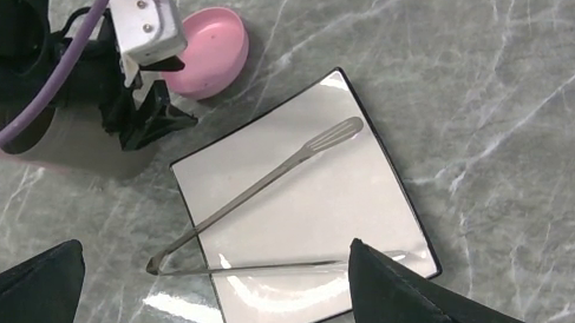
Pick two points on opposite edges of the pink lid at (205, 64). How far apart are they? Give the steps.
True span ≈ 11.2 cm
Opposite edges: (192, 98), (227, 8)
Span in pixels = √((227 − 192)² + (98 − 8)²) = 97 px
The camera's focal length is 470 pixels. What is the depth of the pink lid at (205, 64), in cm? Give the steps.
Depth = focal length × true span / span in pixels = 470 × 11.2 / 97 = 54.3 cm
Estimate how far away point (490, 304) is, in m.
0.39
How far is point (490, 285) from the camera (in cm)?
38.8
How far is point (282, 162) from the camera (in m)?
0.47
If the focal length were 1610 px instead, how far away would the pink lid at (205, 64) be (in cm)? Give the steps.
Depth = focal length × true span / span in pixels = 1610 × 11.2 / 97 = 185.9 cm
